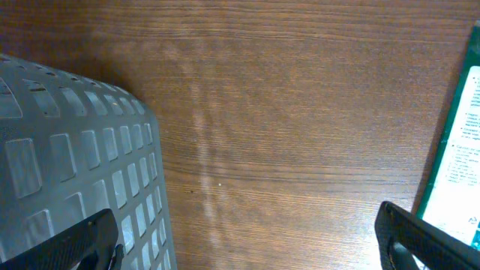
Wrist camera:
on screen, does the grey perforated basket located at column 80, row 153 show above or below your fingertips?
The grey perforated basket located at column 80, row 153 appears above the fingertips in the picture.
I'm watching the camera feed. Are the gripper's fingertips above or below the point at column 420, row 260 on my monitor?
The gripper's fingertips appear above the point at column 420, row 260 in the frame.
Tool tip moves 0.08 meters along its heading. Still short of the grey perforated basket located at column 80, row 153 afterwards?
No
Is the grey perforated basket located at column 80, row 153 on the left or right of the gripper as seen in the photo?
Easy: left.
